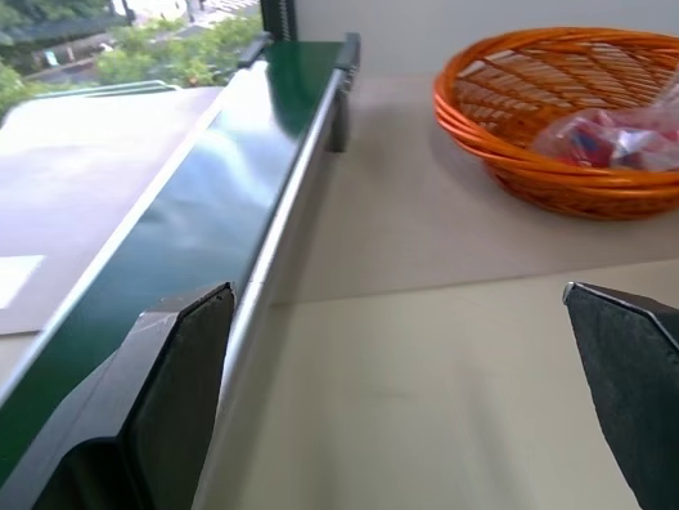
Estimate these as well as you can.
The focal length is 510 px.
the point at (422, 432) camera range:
0.226 m
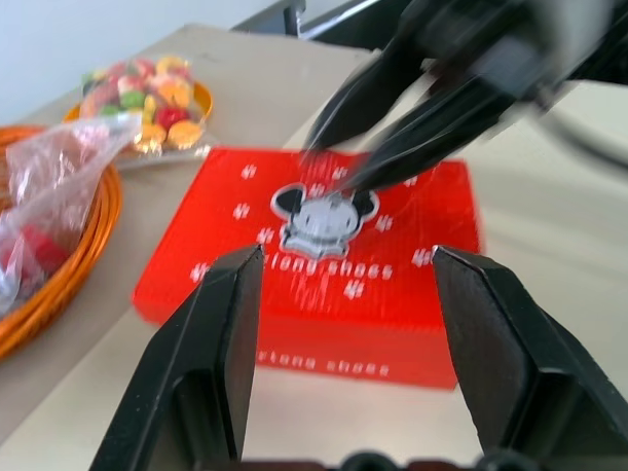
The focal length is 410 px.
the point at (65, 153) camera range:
0.296 m
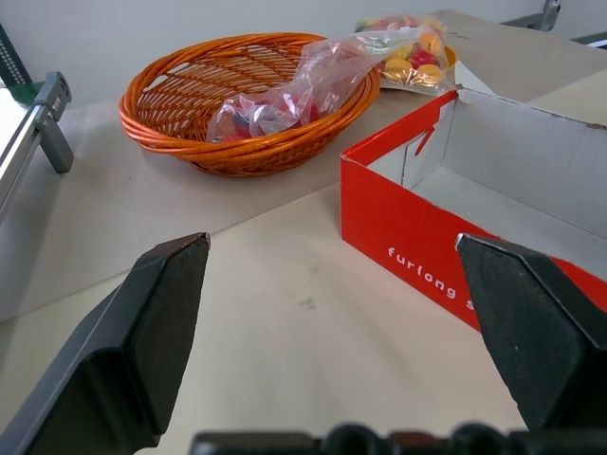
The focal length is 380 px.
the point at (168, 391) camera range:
0.072 m
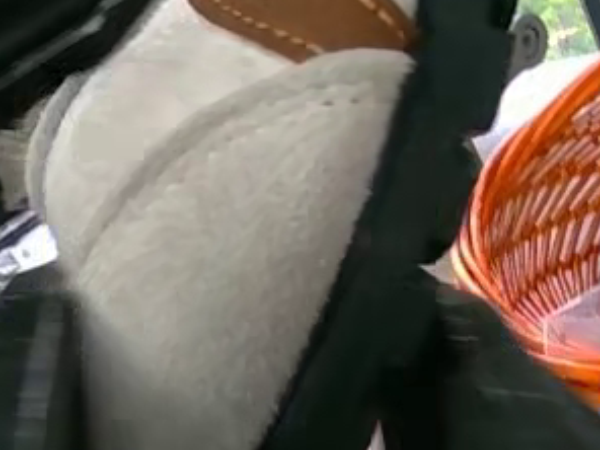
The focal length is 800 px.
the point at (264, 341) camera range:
0.070 m
